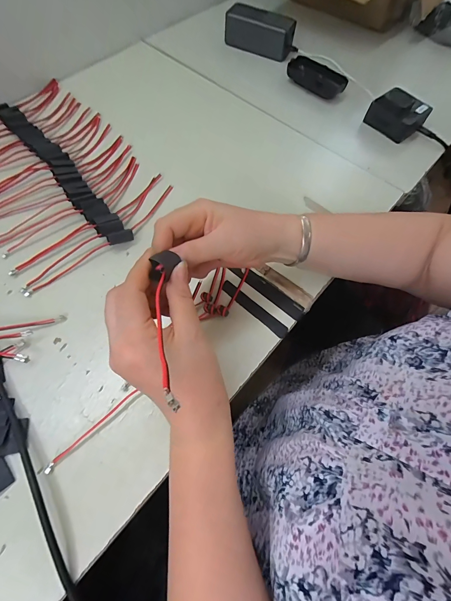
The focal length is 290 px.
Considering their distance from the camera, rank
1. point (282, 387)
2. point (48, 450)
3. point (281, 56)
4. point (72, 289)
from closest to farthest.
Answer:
1. point (48, 450)
2. point (72, 289)
3. point (282, 387)
4. point (281, 56)

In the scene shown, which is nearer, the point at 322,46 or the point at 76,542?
the point at 76,542

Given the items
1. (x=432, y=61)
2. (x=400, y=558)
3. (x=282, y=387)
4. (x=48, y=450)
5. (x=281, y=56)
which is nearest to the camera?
(x=400, y=558)

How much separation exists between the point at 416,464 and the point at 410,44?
2.756 ft

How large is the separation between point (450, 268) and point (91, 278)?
42.3 centimetres

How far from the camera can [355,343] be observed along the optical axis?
1.695 ft

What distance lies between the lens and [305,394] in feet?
1.029

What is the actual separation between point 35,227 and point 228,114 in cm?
38.2

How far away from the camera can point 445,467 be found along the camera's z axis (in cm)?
16.9

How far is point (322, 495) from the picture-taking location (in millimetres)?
202

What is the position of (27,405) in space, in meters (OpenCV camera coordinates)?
(-0.206, 0.109, 0.299)

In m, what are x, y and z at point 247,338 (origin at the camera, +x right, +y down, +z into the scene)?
(0.026, 0.045, 0.339)

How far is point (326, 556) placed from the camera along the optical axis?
0.593ft

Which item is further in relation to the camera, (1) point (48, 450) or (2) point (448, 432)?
(1) point (48, 450)

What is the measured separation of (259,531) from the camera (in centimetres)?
30.0

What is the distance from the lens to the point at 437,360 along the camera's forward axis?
0.227 m

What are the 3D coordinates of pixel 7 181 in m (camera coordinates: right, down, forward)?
(-0.308, -0.169, 0.408)

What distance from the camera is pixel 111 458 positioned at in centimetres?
28.0

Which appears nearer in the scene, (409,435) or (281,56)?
(409,435)

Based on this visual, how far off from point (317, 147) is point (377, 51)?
41.1cm

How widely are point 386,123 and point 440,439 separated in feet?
1.609

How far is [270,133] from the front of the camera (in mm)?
502

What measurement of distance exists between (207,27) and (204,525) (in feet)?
2.536
